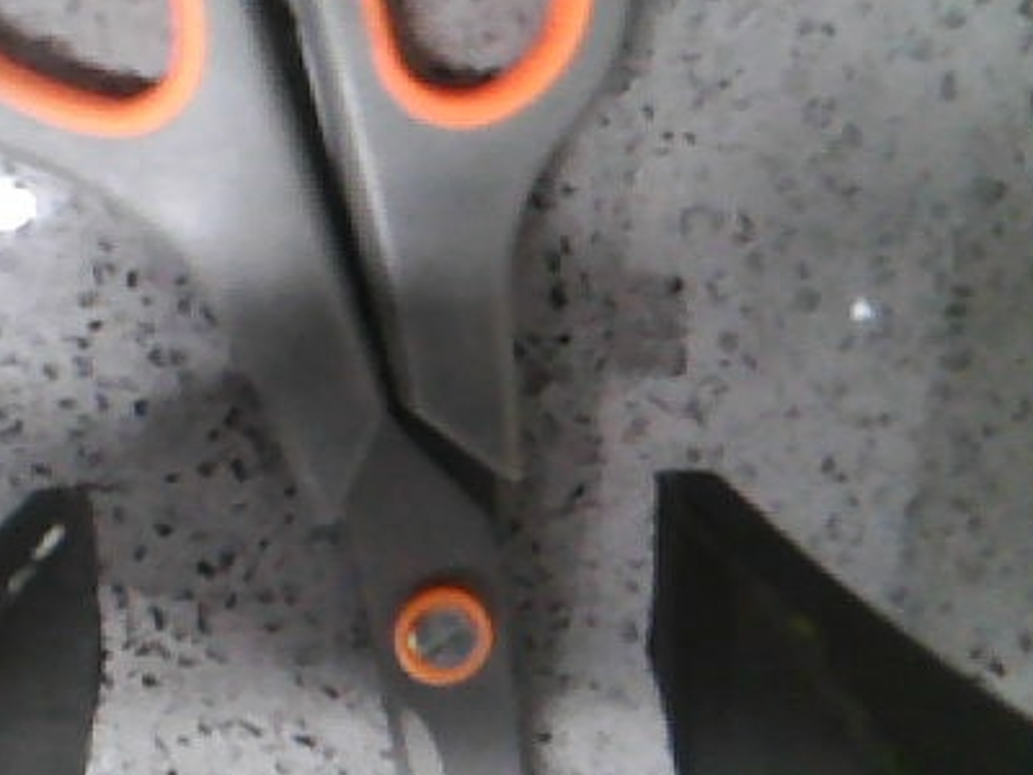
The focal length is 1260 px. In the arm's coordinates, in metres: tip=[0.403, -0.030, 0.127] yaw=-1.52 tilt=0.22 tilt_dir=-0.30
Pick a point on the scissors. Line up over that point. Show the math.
Scissors: pixel (318, 153)
Where the gripper would land: (369, 505)
Gap right in the picture ≈ -0.004 m
Gap up in the picture ≈ 0.038 m
Picture right, in the arm's axes = (cos(yaw), sin(yaw)) = (cos(-1.52), sin(-1.52)) = (0.051, -0.999)
Picture up, in the arm's axes = (-sin(yaw), cos(yaw)) = (0.999, 0.051)
Move = gap right * picture right + gap up * picture up = -0.004 * (0.051, -0.999) + 0.038 * (0.999, 0.051) = (0.038, 0.006) m
Target = tip + move = (0.403, -0.030) + (0.038, 0.006) = (0.441, -0.024) m
Distance to move = sqrt(0.038^2 + 0.006^2) = 0.038 m
Lined up to begin with (within 0.02 m)? 0.038 >= 0.02, so no
